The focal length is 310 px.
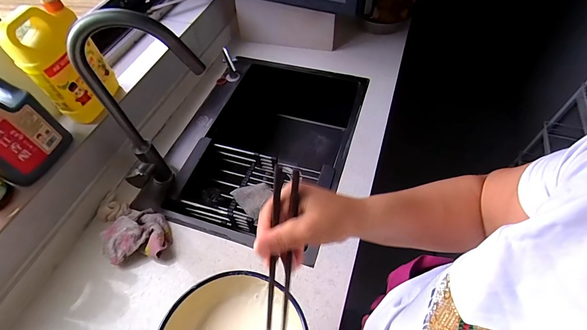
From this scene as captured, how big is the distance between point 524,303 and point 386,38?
3.521 feet

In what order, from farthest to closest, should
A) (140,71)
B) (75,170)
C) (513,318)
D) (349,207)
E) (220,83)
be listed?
1. (220,83)
2. (140,71)
3. (75,170)
4. (349,207)
5. (513,318)

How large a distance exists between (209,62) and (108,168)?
0.53 metres

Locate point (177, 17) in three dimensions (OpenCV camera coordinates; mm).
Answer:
(-388, -493, 1041)

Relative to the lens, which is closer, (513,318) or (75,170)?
(513,318)

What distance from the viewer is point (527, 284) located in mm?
224

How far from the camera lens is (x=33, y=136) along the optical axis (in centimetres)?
61.7

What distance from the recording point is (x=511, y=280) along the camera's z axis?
230mm

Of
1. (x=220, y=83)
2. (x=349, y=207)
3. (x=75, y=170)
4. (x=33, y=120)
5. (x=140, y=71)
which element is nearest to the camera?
(x=349, y=207)

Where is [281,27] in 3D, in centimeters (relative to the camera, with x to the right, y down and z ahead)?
(-4.1, -46.8, 106.2)

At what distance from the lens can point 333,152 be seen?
45.34 inches

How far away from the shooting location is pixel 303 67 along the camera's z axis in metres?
1.09

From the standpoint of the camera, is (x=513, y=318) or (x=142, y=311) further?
(x=142, y=311)

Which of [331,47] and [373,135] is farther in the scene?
[331,47]

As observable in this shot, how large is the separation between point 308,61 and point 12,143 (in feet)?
2.79

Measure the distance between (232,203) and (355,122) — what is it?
41.8 centimetres

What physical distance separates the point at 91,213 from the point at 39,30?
414 mm

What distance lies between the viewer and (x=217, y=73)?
3.607ft

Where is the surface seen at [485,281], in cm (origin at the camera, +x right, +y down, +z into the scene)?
(14.6, 8.9, 23.7)

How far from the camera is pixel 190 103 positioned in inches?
40.35

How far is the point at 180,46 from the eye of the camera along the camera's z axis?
1.696 feet

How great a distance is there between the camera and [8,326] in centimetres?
61.9

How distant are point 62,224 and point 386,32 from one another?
3.708 feet
